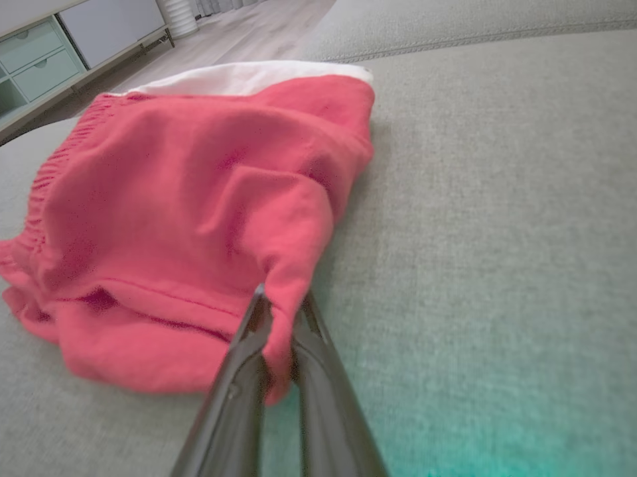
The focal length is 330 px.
**How far does point (614,64) lie from the point of view of this shot? Answer in inches.**
7.8 inches

**How far away does point (604,181) sit from the point where this was shot? Answer in inches.**
5.0 inches

**What's the distance to point (69,175) from the camera position? Answer in inches.**
4.0 inches

**Say whether point (125,185) is located less than 7 inches from the camera that shot this. (Y/N)**
Y

**What's the range from the camera to point (112,85)? Answer in inches.**
84.5 inches

**please estimate depth for point (255,254)
Answer in inches.**
3.8 inches

**Let me know the depth of point (111,285). Answer in inches.**
4.2 inches

**Point (255,254) is how far from point (604,181)? Answer in inches.**
5.0 inches

